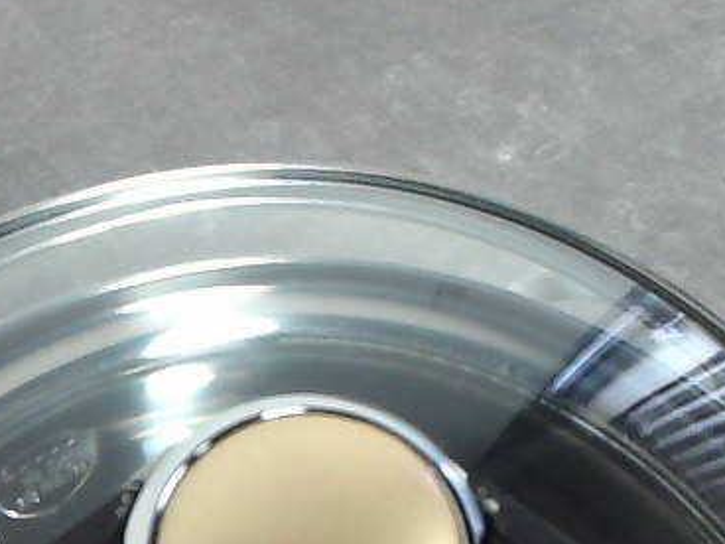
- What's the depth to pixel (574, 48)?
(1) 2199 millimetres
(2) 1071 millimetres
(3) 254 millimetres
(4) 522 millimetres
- 4
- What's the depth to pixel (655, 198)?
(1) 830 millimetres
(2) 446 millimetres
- 2
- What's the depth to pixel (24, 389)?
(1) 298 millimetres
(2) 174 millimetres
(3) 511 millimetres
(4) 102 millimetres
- 2
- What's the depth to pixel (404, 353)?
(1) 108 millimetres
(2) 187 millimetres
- 2
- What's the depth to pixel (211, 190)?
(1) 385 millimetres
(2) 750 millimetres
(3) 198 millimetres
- 3
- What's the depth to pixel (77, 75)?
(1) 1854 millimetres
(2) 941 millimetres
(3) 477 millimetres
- 3
